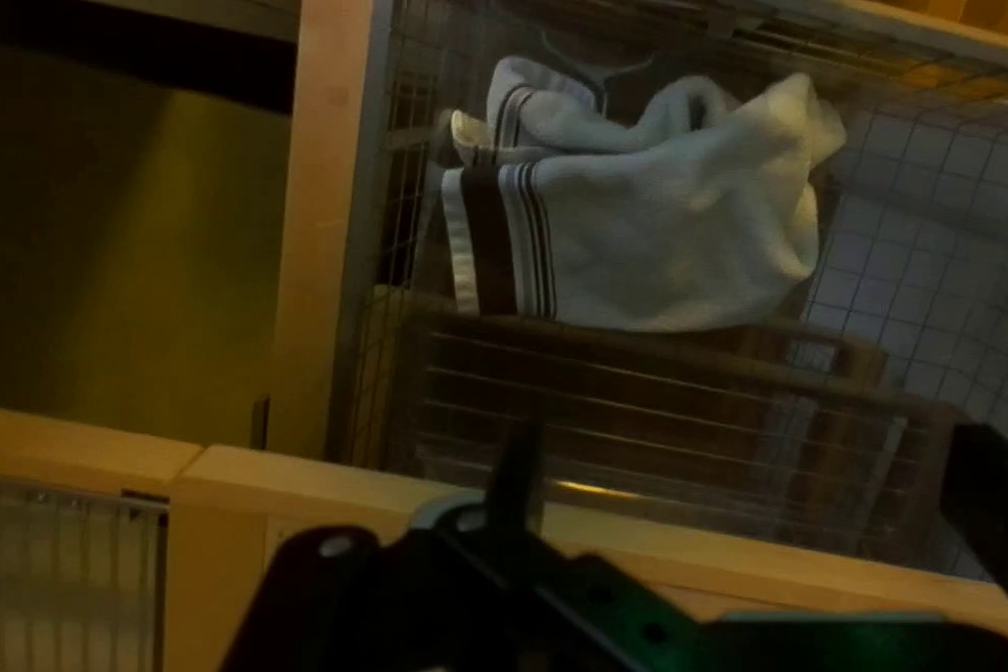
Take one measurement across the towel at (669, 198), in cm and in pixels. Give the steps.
Physical span ≈ 28.3 cm
Edge pixels: (442, 186), (815, 207)
Apparent span = √((815 − 442)² + (207 − 186)²) = 374 px
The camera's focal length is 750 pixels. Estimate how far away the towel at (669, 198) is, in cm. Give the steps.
Depth = focal length × physical span / apparent span = 750 × 28.3 / 374 = 56.8 cm
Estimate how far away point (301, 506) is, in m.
0.363
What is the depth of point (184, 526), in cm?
36.3
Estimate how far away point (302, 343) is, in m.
0.465
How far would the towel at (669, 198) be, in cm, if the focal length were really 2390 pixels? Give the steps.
Depth = focal length × physical span / apparent span = 2390 × 28.3 / 374 = 180.8 cm
